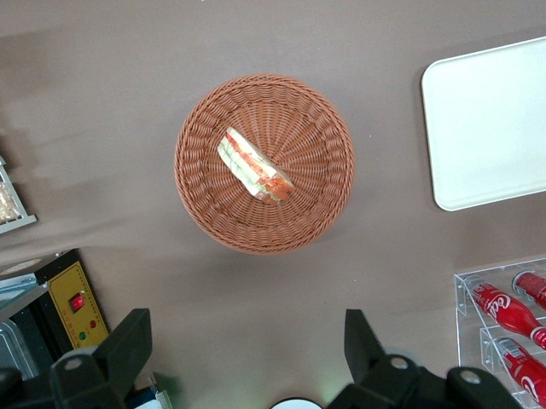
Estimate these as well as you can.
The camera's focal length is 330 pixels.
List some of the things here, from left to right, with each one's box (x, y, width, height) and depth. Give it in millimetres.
black and yellow machine: [0, 250, 108, 128], 509 mm
gray rack: [0, 156, 37, 77], 583 mm
white round object: [0, 259, 41, 16], 574 mm
brown wicker basket: [175, 74, 179, 180], 562 mm
wrapped sandwich: [218, 127, 76, 77], 469 mm
white tray: [421, 37, 125, 173], 574 mm
clear plastic bin: [454, 259, 92, 150], 670 mm
red bottle: [465, 275, 81, 74], 526 mm
red bottle: [493, 337, 53, 70], 499 mm

